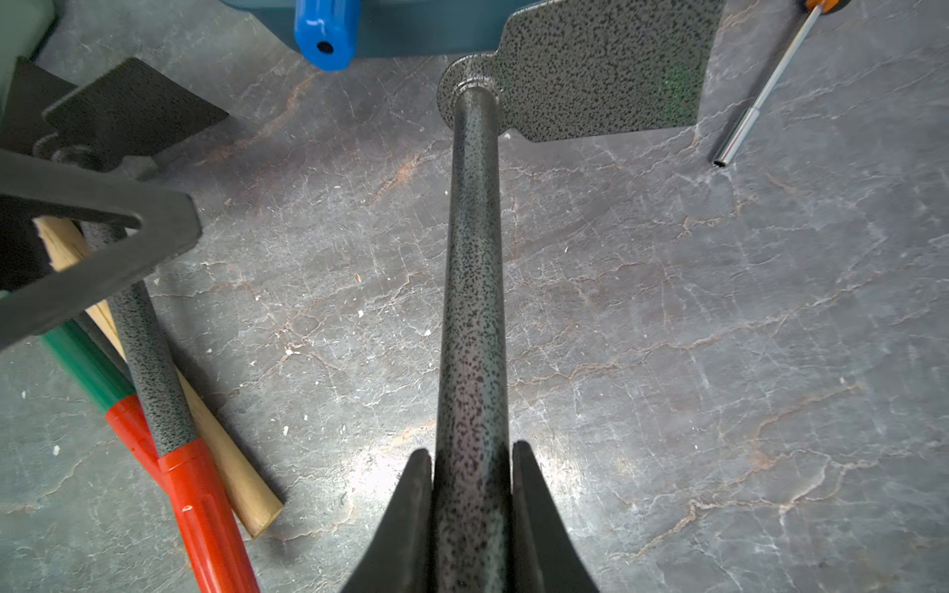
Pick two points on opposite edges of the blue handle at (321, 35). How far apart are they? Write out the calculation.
True size ≈ 2.7 cm
Edge pixels: (294, 35), (357, 35)
Size in the image = 357 - 294 = 63 px
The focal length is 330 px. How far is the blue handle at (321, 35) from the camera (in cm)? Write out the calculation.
Depth = focal length × true size / size in the image = 330 × 2.7 / 63 = 14.1 cm
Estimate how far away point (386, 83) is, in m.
0.257
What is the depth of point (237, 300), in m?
0.268
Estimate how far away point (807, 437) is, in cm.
19.9
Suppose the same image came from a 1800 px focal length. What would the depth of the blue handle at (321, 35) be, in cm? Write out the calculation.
Depth = focal length × true size / size in the image = 1800 × 2.7 / 63 = 77.1 cm
